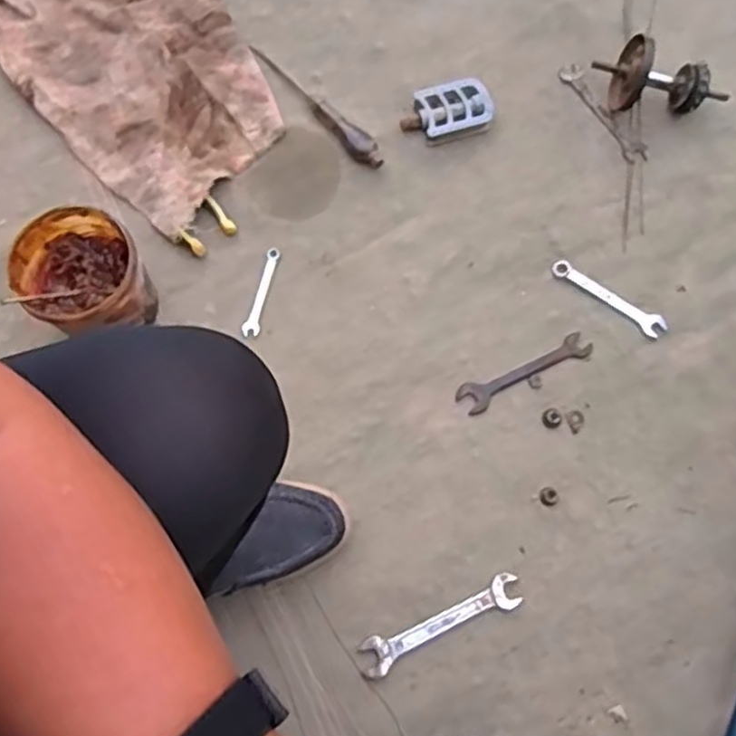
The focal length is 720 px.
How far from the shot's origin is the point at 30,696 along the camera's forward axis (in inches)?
9.16

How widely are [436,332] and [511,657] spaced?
0.354 meters

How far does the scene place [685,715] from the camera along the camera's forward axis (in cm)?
71.9

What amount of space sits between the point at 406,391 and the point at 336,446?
0.332 ft

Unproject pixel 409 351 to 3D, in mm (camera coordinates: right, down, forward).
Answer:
(48, -19, 831)

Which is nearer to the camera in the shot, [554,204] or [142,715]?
[142,715]

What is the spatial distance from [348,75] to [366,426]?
0.458 meters

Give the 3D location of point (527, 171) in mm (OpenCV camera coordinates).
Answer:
(195, -241, 883)

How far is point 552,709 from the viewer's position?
28.56 inches

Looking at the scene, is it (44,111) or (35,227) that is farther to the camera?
(44,111)

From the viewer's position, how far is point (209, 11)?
0.923m

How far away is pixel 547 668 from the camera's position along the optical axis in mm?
734

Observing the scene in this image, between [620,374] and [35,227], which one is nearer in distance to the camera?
[35,227]

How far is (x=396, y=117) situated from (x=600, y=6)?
320 millimetres

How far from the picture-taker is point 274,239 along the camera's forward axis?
860 mm

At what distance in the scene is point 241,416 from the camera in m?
0.340

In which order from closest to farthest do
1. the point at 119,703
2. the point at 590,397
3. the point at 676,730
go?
the point at 119,703 < the point at 676,730 < the point at 590,397

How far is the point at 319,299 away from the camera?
846 mm

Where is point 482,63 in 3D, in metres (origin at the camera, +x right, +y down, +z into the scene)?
(0.147, -0.394, 0.929)

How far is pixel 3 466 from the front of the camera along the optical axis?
241mm

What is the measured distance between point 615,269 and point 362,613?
48.9 cm

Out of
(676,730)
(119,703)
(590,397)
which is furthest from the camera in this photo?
(590,397)

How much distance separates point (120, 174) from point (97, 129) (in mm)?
70
